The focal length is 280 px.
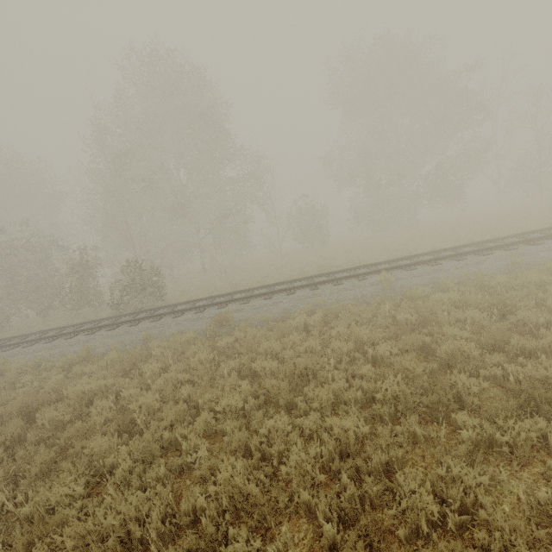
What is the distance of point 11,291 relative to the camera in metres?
20.4

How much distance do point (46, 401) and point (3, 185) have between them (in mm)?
34080

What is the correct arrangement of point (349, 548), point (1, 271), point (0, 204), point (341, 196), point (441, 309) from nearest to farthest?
point (349, 548) < point (441, 309) < point (1, 271) < point (0, 204) < point (341, 196)

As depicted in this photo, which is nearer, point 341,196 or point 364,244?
point 364,244

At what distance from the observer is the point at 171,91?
63.7ft

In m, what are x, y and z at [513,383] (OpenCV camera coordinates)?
(3.51, 1.59, 4.08)

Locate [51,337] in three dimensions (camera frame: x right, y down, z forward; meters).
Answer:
(-10.21, 2.80, 12.55)

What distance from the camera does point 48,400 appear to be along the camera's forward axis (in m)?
7.33

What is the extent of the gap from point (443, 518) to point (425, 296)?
6787 mm

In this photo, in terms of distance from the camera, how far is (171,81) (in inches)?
845

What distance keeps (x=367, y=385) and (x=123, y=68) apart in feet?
84.3

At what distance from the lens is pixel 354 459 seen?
404 cm

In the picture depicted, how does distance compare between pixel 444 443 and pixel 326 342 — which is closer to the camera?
pixel 444 443

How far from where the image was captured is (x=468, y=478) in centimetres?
302

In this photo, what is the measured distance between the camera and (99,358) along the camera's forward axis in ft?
32.4

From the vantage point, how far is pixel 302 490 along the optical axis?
3.40m

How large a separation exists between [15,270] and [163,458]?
23143 millimetres

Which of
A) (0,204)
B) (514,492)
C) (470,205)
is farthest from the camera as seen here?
(470,205)

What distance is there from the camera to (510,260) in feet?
33.5

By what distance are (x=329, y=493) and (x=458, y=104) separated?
32.5 metres

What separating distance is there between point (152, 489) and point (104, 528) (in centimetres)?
61

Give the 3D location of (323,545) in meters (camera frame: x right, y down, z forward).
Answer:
(0.50, 2.81, 2.88)

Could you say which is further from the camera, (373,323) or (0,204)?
(0,204)
